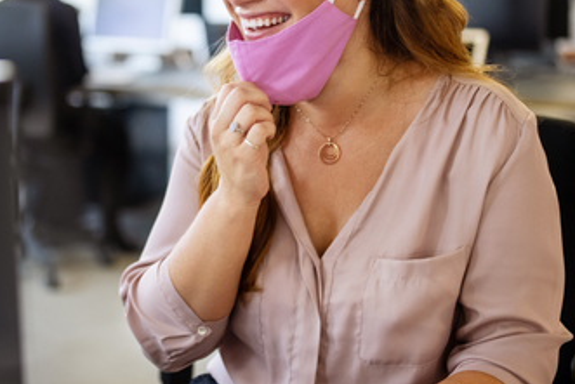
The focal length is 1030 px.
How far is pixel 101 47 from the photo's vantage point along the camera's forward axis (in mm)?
4857

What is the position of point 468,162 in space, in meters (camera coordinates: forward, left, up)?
(1.27, -0.21, 0.04)

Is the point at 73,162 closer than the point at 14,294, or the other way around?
the point at 14,294

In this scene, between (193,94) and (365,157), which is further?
(193,94)

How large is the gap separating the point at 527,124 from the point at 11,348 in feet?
2.81

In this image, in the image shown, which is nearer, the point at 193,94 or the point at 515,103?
the point at 515,103

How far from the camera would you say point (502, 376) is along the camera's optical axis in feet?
3.91

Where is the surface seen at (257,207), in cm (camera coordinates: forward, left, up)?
(126, 4, -2)

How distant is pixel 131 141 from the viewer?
4.88 meters

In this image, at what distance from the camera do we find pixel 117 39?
4.82 m

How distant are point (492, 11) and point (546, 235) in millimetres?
3168

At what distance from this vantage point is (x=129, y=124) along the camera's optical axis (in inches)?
191

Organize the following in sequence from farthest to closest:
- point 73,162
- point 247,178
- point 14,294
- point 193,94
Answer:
point 73,162, point 193,94, point 247,178, point 14,294

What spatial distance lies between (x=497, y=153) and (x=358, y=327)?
0.86 feet

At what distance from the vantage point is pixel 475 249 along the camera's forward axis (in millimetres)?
1247

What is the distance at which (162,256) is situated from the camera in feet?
4.40

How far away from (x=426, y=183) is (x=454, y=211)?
5 cm

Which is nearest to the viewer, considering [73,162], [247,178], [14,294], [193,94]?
[14,294]

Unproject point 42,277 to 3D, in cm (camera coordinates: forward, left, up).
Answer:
(411, 99, -34)

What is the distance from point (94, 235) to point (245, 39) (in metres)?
3.46

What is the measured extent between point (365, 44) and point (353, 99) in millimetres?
75

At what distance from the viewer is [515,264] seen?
122 cm

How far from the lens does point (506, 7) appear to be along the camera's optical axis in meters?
4.24
